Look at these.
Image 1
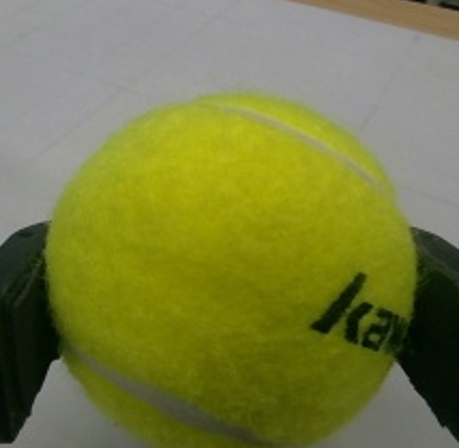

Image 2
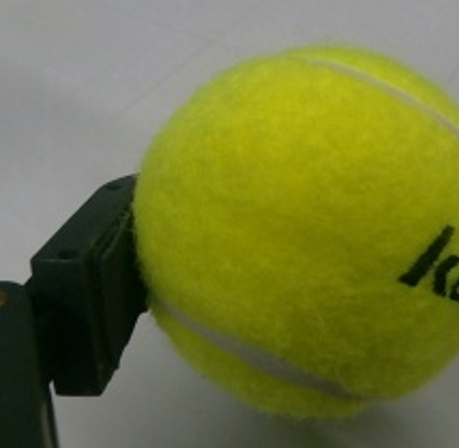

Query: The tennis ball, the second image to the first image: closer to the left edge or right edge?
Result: left edge
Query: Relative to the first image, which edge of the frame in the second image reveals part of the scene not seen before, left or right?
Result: left
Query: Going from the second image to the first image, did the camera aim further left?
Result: no
